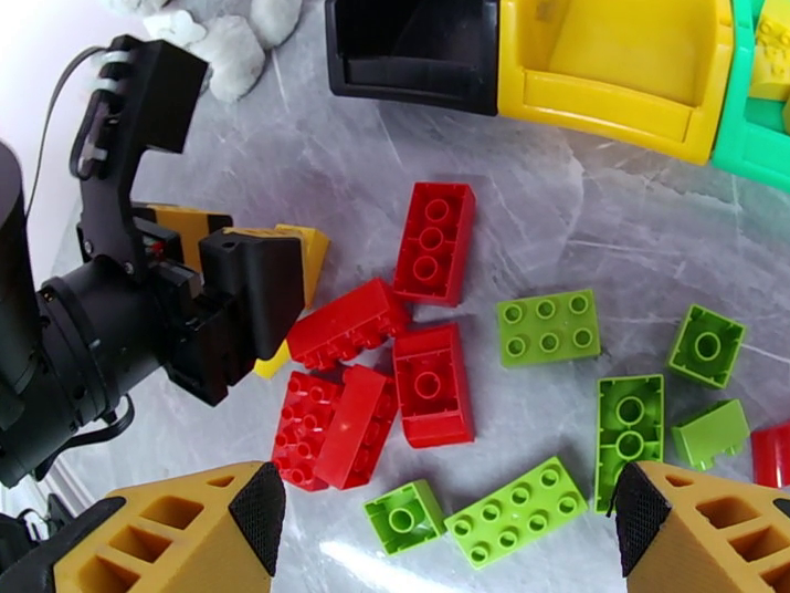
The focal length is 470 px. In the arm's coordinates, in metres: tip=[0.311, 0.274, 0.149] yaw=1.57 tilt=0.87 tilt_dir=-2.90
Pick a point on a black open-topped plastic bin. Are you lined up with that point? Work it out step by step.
Black open-topped plastic bin: at (412, 14)
Spot straight below the gripper: (531, 452)
Offset right in the picture ≈ -0.066 m
Offset up in the picture ≈ 0.312 m
Picture right, in the arm's axes = (cos(yaw), sin(yaw)) = (cos(1.57), sin(1.57)) = (0.001, 1.000)
Picture up, in the arm's axes = (-sin(yaw), cos(yaw)) = (-1.000, 0.001)
Move = offset right × picture right + offset up × picture up = -0.066 × (0.001, 1.000) + 0.312 × (-1.000, 0.001) = (-0.312, -0.066) m
Goal = tip + move = (0.311, 0.274) + (-0.312, -0.066) = (-0.001, 0.208) m
Length of the move = √((-0.312)² + (-0.066)²) = 0.319 m
Lined up (within 0.02 m)? 0.319 ≥ 0.02, so no
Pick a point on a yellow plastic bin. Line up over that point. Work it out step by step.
Yellow plastic bin: at (619, 21)
Spot straight below the gripper: (531, 452)
Offset right in the picture ≈ 0.088 m
Offset up in the picture ≈ 0.269 m
Picture right, in the arm's axes = (cos(yaw), sin(yaw)) = (cos(1.57), sin(1.57)) = (0.001, 1.000)
Picture up, in the arm's axes = (-sin(yaw), cos(yaw)) = (-1.000, 0.001)
Move = offset right × picture right + offset up × picture up = 0.088 × (0.001, 1.000) + 0.269 × (-1.000, 0.001) = (-0.269, 0.088) m
Goal = tip + move = (0.311, 0.274) + (-0.269, 0.088) = (0.042, 0.362) m
Length of the move = √((-0.269)² + 0.088²) = 0.283 m
Lined up already (within 0.02 m)? 0.283 ≥ 0.02, so no
